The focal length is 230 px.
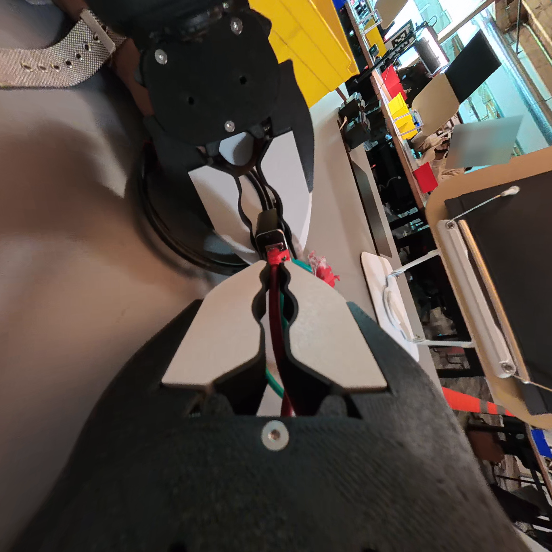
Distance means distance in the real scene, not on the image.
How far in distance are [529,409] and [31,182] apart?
1.653 ft

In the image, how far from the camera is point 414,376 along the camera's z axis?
6.8 cm

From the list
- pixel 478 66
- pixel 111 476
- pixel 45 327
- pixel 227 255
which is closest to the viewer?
pixel 111 476

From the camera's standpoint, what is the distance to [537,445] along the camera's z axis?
288.7 centimetres

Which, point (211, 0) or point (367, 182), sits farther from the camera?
point (367, 182)

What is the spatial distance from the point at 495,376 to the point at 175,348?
39.7 cm

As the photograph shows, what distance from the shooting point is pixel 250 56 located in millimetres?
121

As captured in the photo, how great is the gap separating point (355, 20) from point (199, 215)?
9.412 feet

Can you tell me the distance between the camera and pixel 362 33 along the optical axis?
196.2 centimetres

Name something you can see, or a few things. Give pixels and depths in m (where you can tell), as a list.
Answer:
- plug (276, 257)
- red cord (276, 328)
- switch (269, 235): 0.165 m

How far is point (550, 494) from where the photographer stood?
2.583 meters

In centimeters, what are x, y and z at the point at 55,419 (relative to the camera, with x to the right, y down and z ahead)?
(-10.0, 6.5, 10.6)

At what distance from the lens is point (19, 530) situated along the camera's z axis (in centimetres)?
9.0

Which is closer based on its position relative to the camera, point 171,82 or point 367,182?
point 171,82

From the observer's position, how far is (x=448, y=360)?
3.802m

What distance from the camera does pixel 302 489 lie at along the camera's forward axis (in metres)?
0.043

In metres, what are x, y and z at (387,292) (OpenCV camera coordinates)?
(0.219, 0.033, 0.455)

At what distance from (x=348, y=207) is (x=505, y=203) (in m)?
0.230
